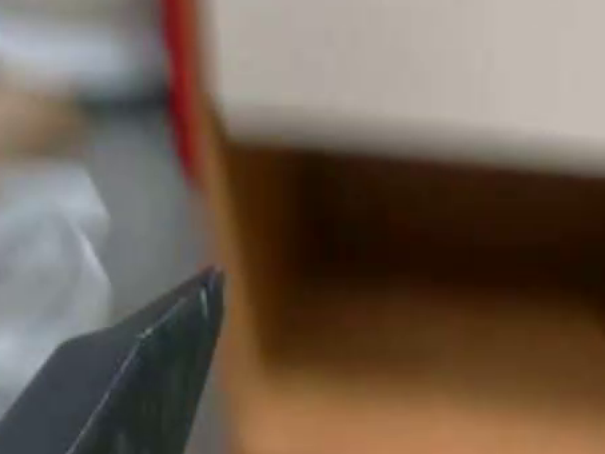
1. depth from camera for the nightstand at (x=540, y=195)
about 67.4 cm
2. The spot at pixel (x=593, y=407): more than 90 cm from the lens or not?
no
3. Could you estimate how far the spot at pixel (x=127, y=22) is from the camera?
about 101.8 cm
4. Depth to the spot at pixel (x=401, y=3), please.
about 33.1 cm
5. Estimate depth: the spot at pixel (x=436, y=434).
about 51.0 cm
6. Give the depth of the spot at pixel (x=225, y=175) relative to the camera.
about 39.8 cm
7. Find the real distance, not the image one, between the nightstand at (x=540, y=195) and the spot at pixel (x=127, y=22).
about 63.4 cm
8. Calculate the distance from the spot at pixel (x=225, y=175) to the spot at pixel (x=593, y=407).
about 34.6 cm
